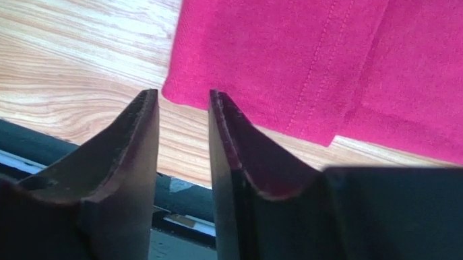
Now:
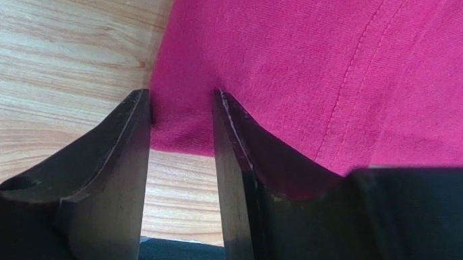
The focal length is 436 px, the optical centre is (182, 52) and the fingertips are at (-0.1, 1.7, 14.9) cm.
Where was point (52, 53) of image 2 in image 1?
[109, 24]
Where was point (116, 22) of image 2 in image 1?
[151, 4]
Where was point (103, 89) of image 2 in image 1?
[142, 53]
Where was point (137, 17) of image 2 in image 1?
[165, 2]
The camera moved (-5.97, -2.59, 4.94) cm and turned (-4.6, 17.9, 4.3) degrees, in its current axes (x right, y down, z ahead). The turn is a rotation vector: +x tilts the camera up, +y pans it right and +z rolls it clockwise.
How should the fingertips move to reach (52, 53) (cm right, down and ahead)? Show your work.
Match in image 1: (109, 24)
Lens distortion: small
Without the rotation = (109, 24) rotated by (4.6, -17.9, -4.3) degrees = (-49, -5)
Disparity in x = -49 - 52 = -101 px
Pixels from centre = -49 - 182 = -231 px
Depth = (focal length * move right - pixels from centre * move ahead) / disparity = (436 * (-5.97) - (-231) * 4.94) / (-101) = (-2602.92 - (-1141.14)) / (-101) = -1461.78 / (-101) = 14.5 cm
Right of the camera = (x - centre x) * depth / focal length = (52 - 182) * 14.5 / 436 = -4.3 cm
Down from the camera = (y - centre y) * depth / focal length = (53 - 52) * 14.5 / 436 = 0.0 cm
Offset = (right, down, depth) - fingertips = (-4.3, 0.0, 14.5) - (-0.1, 1.7, 14.9) = (-4.2, -1.7, -0.4) cm
Between the fingers? maybe
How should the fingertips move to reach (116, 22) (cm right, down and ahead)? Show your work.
Match in image 1: (151, 4)
Lens distortion: small
Without the rotation = (151, 4) rotated by (4.6, -17.9, -4.3) degrees = (-1, -29)
Disparity in x = -1 - 116 = -117 px
Pixels from centre = -1 - 182 = -183 px
Depth = (focal length * move right - pixels from centre * move ahead) / disparity = (436 * (-5.97) - (-183) * 4.94) / (-117) = (-2602.92 - (-904.02)) / (-117) = -1698.9 / (-117) = 14.5 cm
Right of the camera = (x - centre x) * depth / focal length = (116 - 182) * 14.5 / 436 = -2.2 cm
Down from the camera = (y - centre y) * depth / focal length = (22 - 52) * 14.5 / 436 = -1.0 cm
Offset = (right, down, depth) - fingertips = (-2.2, -1.0, 14.5) - (-0.1, 1.7, 14.9) = (-2.1, -2.7, -0.4) cm
Between the fingers? no
